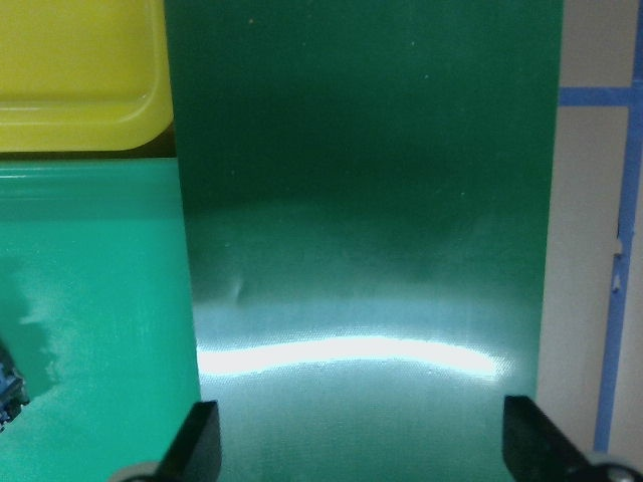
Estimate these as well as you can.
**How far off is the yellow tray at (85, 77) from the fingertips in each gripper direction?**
5.3 in to the left, 5.2 in up, 3.8 in forward

